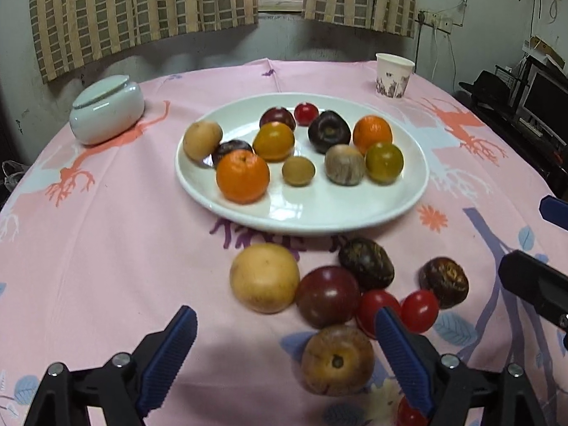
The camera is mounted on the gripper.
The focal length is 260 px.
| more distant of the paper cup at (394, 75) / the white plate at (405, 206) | paper cup |
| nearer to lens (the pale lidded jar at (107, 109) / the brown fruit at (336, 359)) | brown fruit |
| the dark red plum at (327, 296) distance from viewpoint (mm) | 141 |
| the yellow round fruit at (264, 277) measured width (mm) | 43 |
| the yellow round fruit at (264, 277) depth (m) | 0.151 |
